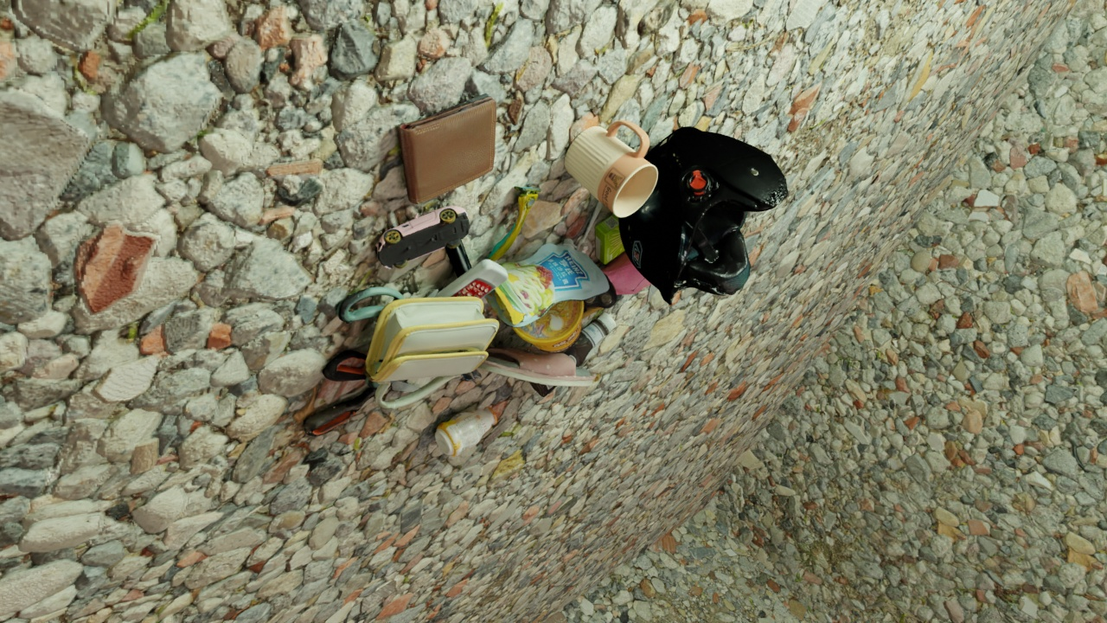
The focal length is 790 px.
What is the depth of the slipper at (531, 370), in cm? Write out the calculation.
Opposite edges: (480, 367), (594, 375)
Real size across the view: about 19.3 cm
Apparent size = sqrt((594 - 480)^2 + (375 - 367)^2) = 114 px
Distance = focal length * real size / apparent size = 790 * 19.3 / 114 = 133.7 cm
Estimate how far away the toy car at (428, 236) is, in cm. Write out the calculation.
Opposite edges: (376, 255), (468, 218)
Real size across the view: about 12.1 cm
Apparent size = sqrt((468 - 376)^2 + (255 - 218)^2) = 99 px
Distance = focal length * real size / apparent size = 790 * 12.1 / 99 = 96.6 cm
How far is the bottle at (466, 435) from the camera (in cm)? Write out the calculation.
Opposite edges: (437, 446), (494, 414)
Real size across the view: about 11.3 cm
Apparent size = sqrt((494 - 437)^2 + (446 - 414)^2) = 65 px
Distance = focal length * real size / apparent size = 790 * 11.3 / 65 = 137.3 cm
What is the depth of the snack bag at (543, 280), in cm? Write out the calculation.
Opposite edges: (494, 308), (597, 266)
Real size across the view: about 16.5 cm
Apparent size = sqrt((597 - 494)^2 + (308 - 266)^2) = 111 px
Distance = focal length * real size / apparent size = 790 * 16.5 / 111 = 117.4 cm
